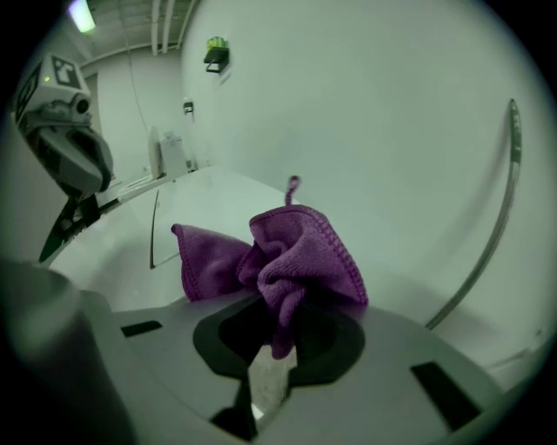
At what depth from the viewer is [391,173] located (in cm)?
21.9

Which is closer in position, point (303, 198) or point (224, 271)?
point (224, 271)

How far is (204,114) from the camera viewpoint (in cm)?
85.0

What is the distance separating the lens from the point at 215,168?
1.181ft

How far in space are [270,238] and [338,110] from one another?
337mm

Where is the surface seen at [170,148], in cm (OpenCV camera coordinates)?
(-81.5, -55.0, 71.5)

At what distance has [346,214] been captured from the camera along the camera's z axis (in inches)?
13.51

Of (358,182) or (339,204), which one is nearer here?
(358,182)

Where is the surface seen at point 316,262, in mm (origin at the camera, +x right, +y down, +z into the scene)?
(23, 25, 83)

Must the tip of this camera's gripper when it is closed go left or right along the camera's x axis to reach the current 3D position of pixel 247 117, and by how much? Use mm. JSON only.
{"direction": "left", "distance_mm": 144}

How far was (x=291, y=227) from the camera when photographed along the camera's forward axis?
4.03 inches

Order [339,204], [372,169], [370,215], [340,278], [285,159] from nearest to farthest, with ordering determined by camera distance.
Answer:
[340,278] → [372,169] → [370,215] → [339,204] → [285,159]

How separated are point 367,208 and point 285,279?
0.992ft

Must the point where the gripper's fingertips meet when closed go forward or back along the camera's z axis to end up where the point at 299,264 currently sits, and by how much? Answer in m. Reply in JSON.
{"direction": "back", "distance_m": 0.021}

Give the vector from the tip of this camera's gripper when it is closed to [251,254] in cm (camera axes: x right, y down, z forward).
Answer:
(-2.0, -2.5, 0.8)

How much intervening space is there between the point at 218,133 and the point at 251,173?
1.614 feet

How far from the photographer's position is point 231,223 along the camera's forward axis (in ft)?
0.514

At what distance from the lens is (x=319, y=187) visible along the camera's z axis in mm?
378

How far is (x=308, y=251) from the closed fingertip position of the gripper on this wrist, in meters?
0.047

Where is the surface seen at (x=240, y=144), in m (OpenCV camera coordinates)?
(-0.214, -0.411, 0.613)

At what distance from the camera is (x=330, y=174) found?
334 millimetres

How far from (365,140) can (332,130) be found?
85 mm

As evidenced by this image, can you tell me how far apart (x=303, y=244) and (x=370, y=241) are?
320 mm

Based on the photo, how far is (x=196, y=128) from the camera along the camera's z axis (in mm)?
1185

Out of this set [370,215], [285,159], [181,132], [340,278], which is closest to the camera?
[340,278]

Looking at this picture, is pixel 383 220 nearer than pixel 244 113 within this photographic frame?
Yes
